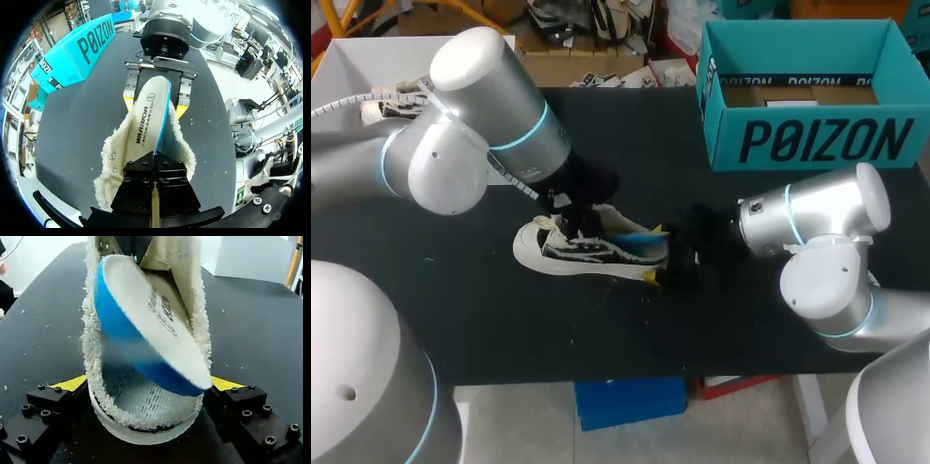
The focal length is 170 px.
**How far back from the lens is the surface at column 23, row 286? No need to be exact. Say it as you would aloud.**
One thousand two hundred ninety-one millimetres

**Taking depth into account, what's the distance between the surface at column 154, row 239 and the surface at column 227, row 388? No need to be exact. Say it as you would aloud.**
One hundred seventeen millimetres

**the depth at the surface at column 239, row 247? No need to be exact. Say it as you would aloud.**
Two hundred seventy-four millimetres

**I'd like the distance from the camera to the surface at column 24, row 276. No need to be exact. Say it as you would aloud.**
One thousand two hundred twenty-one millimetres

